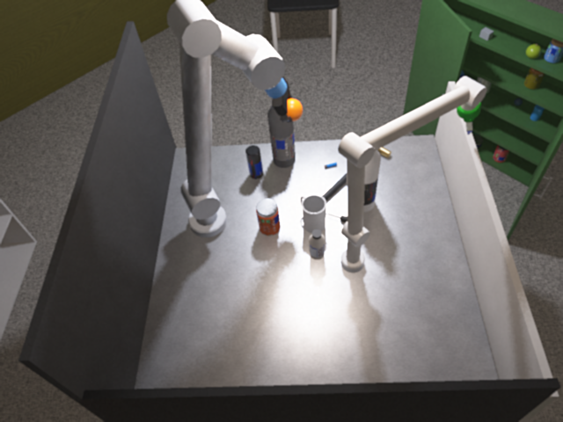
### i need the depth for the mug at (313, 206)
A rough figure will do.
It's 1.7 m away.

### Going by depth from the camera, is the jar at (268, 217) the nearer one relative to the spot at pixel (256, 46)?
no

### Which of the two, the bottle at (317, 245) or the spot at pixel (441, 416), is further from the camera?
The bottle at (317, 245) is further away.

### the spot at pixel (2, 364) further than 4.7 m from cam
no

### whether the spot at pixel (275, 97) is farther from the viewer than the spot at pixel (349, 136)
yes

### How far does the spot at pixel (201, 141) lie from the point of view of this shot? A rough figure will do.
The depth is 1.4 m.

